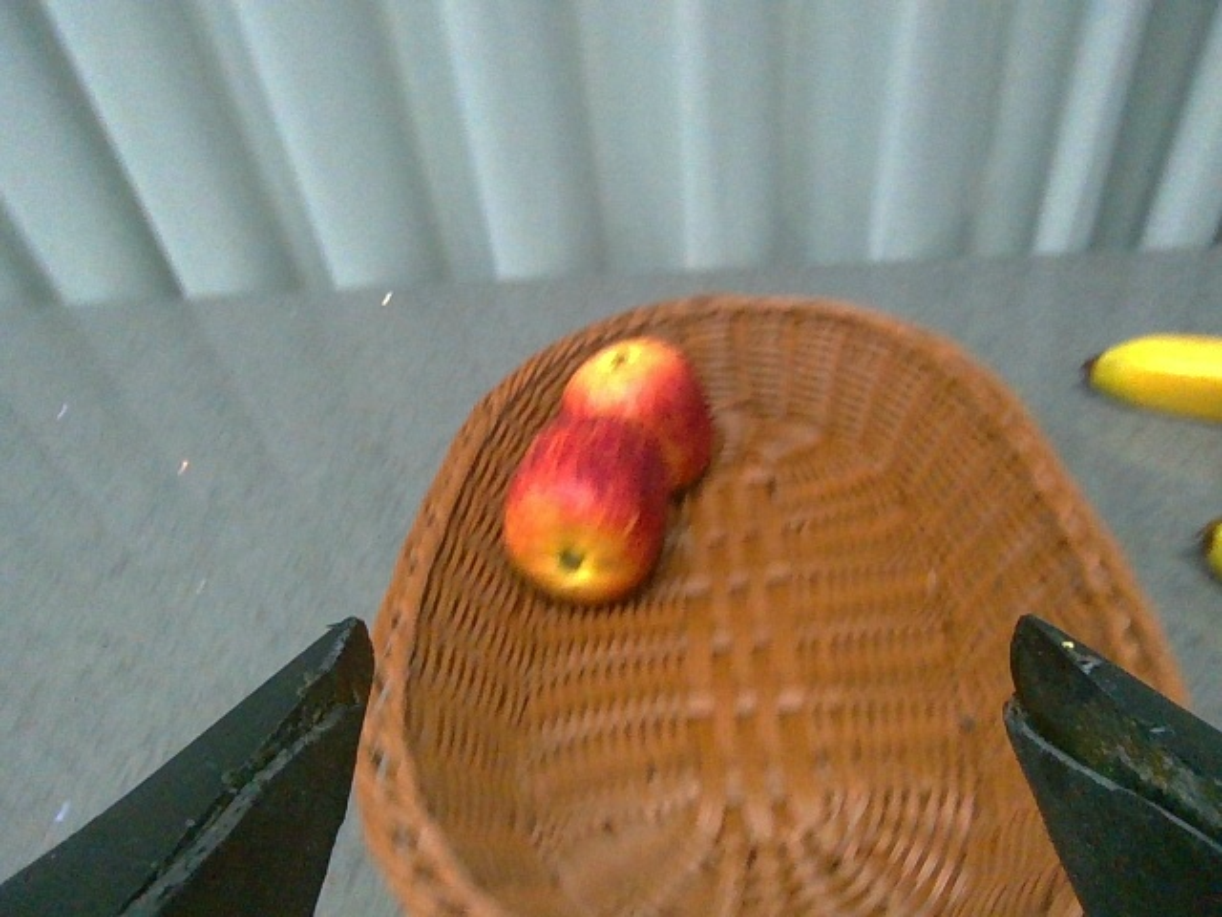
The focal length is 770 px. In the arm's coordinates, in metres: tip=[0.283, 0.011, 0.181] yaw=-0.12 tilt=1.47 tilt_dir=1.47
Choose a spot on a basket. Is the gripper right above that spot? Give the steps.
Basket: pixel (766, 734)
Spot straight below the gripper: below the picture
Error right in the picture ≈ 0.027 m
Error up in the picture ≈ 0.089 m
Picture right, in the arm's axes = (cos(yaw), sin(yaw)) = (cos(-0.12), sin(-0.12)) = (0.993, -0.120)
Picture up, in the arm's axes = (-sin(yaw), cos(yaw)) = (0.120, 0.993)
Move = error right × picture right + error up × picture up = 0.027 × (0.993, -0.120) + 0.089 × (0.120, 0.993) = (0.037, 0.085) m
Goal = tip + move = (0.283, 0.011) + (0.037, 0.085) = (0.320, 0.096) m
Distance to move = √(0.037² + 0.085²) = 0.093 m
Lined up (within 0.02 m)? 0.093 ≥ 0.02, so no
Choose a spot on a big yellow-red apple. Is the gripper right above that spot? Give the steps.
Big yellow-red apple: pixel (587, 497)
Spot straight below the gripper: below the picture
Error right in the picture ≈ -0.029 m
Error up in the picture ≈ 0.153 m
Picture right, in the arm's axes = (cos(yaw), sin(yaw)) = (cos(-0.12), sin(-0.12)) = (0.993, -0.120)
Picture up, in the arm's axes = (-sin(yaw), cos(yaw)) = (0.120, 0.993)
Move = error right × picture right + error up × picture up = -0.029 × (0.993, -0.120) + 0.153 × (0.120, 0.993) = (-0.010, 0.155) m
Goal = tip + move = (0.283, 0.011) + (-0.010, 0.155) = (0.273, 0.166) m
Distance to move = √((-0.010)² + 0.155²) = 0.155 m
Lined up (within 0.02 m)? 0.155 ≥ 0.02, so no
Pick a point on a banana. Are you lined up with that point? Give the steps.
Banana: pixel (1169, 373)
Spot straight below the gripper: below the picture
Error right in the picture ≈ 0.257 m
Error up in the picture ≈ 0.268 m
Picture right, in the arm's axes = (cos(yaw), sin(yaw)) = (cos(-0.12), sin(-0.12)) = (0.993, -0.120)
Picture up, in the arm's axes = (-sin(yaw), cos(yaw)) = (0.120, 0.993)
Move = error right × picture right + error up × picture up = 0.257 × (0.993, -0.120) + 0.268 × (0.120, 0.993) = (0.287, 0.235) m
Goal = tip + move = (0.283, 0.011) + (0.287, 0.235) = (0.570, 0.246) m
Distance to move = √(0.287² + 0.235²) = 0.371 m
Lined up (within 0.02 m)? 0.371 ≥ 0.02, so no
